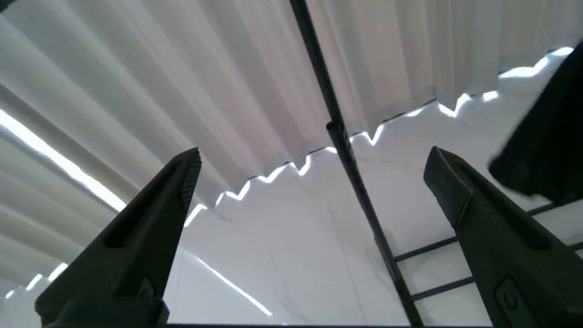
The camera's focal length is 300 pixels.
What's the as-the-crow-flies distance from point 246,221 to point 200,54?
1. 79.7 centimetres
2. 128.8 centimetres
1
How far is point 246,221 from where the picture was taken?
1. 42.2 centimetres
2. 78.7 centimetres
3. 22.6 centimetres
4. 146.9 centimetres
4
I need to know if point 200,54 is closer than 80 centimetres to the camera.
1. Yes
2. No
2
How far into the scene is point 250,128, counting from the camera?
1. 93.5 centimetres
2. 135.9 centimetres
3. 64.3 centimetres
2
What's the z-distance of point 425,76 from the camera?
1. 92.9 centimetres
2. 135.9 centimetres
2
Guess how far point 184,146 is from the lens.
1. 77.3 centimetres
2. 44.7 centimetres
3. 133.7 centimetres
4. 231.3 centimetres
3
